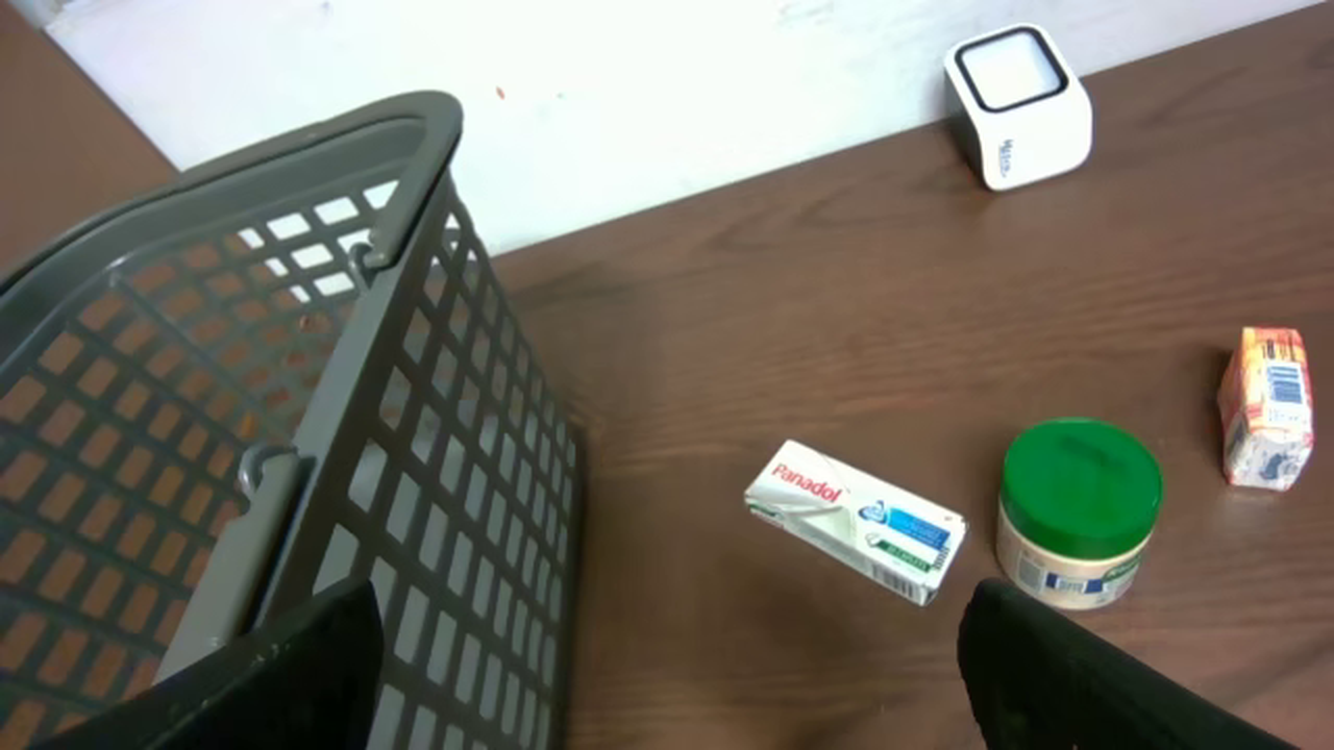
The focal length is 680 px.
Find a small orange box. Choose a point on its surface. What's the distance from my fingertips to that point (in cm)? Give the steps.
Where the fingertips would meet: pixel (664, 614), depth ≈ 9.5 cm
Small orange box: pixel (1266, 407), depth ≈ 33.9 cm
Ahead = object depth - fingertip depth = 33.9 - 9.5 = 24.4 cm
Right of the fingertips ≈ 30.2 cm
Down from the fingertips ≈ -1.7 cm
Straight-line distance = sqrt(ahead^2 + right^2 + down^2) = sqrt(24.4^2 + 30.2^2 + (-1.7)^2) = 38.9 cm
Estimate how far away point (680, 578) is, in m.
0.43
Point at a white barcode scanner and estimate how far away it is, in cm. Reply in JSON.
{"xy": [1022, 111], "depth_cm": 53.9}
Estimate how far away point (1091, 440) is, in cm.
32.0
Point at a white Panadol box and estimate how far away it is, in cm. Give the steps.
Pixel: (868, 521)
Edge pixels: (763, 472), (949, 565)
Size in pixels = sqrt((949 - 763)^2 + (565 - 472)^2) = 208 px
Actual size ≈ 12.1 cm
Depth = focal length * actual size / size in pixels = 680 * 12.1 / 208 = 39.6 cm
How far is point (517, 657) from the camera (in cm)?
32.9
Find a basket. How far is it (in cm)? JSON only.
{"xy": [178, 398], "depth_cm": 43.5}
